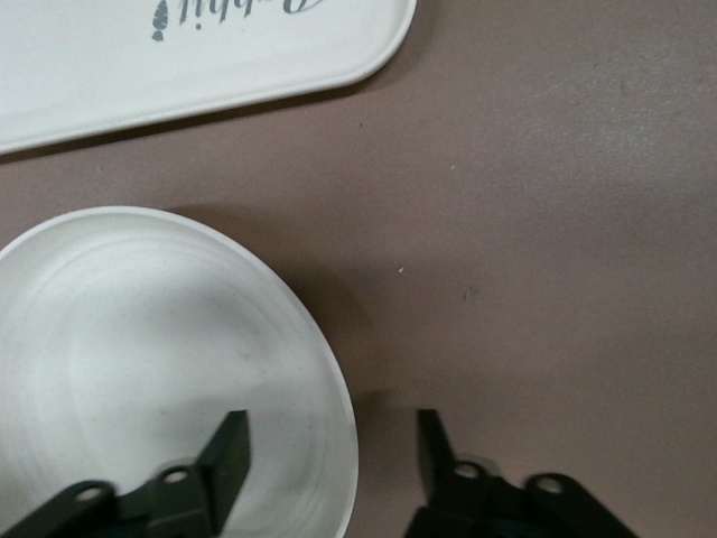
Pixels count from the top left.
### Which one's nearer, the spot at (547, 285) or the spot at (249, 520)? Answer in a sentence.
It's the spot at (547, 285).

### I'd like the distance from the camera to the spot at (166, 501). Use centimetres. Answer in a sentence.
It's about 10.1 centimeters away.

### Can you tell if the spot at (573, 44) is more than 40 centimeters away from the camera? Reply YES or NO.
NO

### Which one is closer to the lens, the spot at (406, 146) or the spot at (29, 448), in this image? Tell me briefly.
The spot at (406, 146), it seems.

### How long would a straight line from the spot at (132, 30) to the spot at (29, 448) be (centimetres)? Tell me briefly.
Just about 20.9 centimeters.

